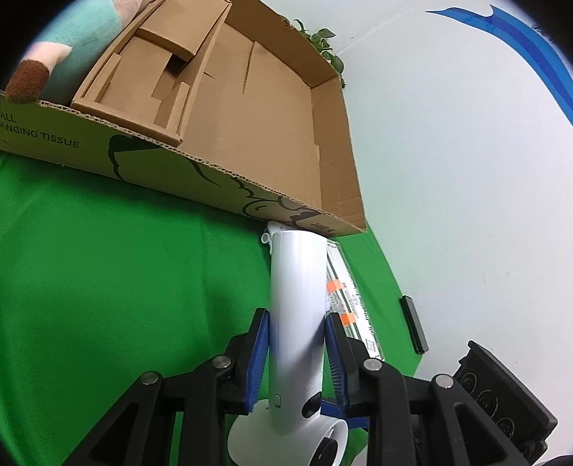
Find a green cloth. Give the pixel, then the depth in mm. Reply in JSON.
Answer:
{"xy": [99, 276], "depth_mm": 120}

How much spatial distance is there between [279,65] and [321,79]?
0.099 metres

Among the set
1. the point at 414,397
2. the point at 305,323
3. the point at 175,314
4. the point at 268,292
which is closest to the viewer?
the point at 414,397

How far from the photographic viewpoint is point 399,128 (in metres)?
0.707

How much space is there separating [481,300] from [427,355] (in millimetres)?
225

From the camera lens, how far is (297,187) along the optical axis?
331mm

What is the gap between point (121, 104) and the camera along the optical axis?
0.411 feet

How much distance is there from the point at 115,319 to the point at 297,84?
44.7 centimetres

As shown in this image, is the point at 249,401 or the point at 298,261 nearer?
the point at 249,401

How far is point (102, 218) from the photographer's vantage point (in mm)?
136

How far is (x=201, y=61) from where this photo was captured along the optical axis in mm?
155

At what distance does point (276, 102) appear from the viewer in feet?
1.089

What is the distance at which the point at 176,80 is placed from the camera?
7.32 inches

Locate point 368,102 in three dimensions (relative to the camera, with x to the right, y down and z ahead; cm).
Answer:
(30.5, -50.2, 79.7)

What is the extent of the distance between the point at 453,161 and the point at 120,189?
77.8cm

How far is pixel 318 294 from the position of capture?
116mm

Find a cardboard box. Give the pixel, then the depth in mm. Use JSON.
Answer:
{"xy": [257, 110], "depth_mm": 294}

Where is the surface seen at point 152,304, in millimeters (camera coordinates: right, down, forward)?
(-92, 47, 142)

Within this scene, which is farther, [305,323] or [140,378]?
[305,323]
